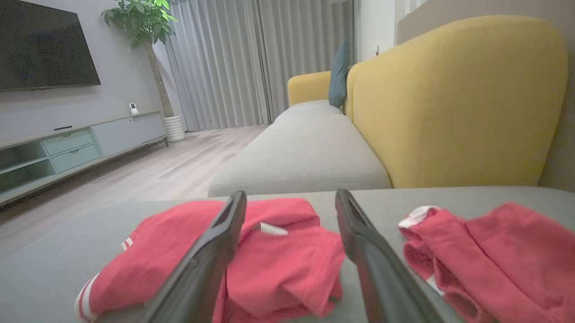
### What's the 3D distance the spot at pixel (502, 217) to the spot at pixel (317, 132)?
Around 88.4cm

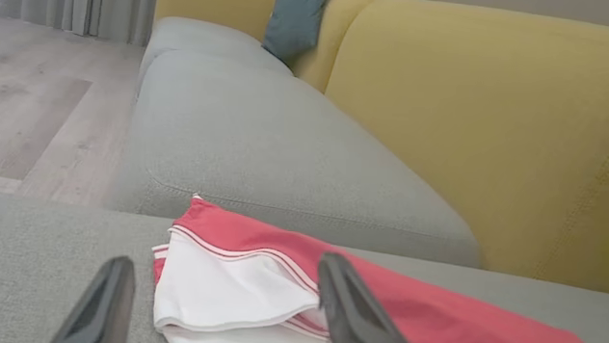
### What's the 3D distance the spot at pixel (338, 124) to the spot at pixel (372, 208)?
Around 43.5cm

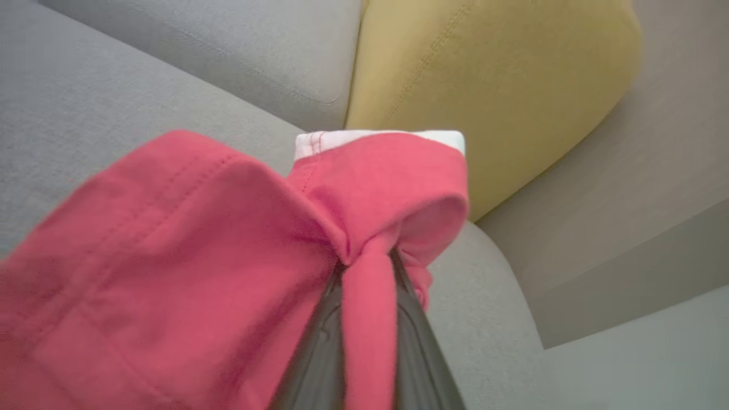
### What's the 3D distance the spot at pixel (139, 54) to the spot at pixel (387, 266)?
Around 34.0cm

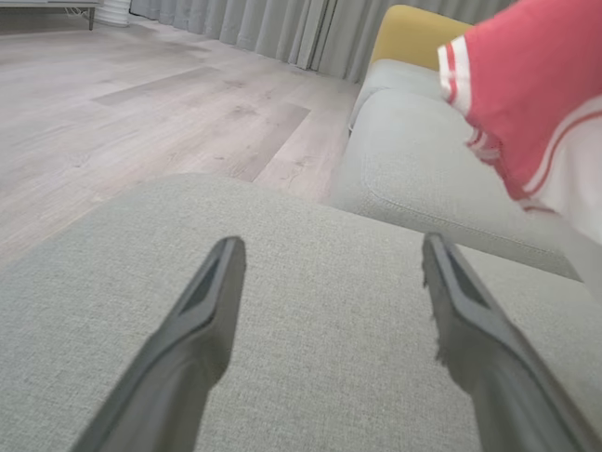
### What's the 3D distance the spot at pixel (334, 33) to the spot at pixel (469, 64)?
Around 381.1cm

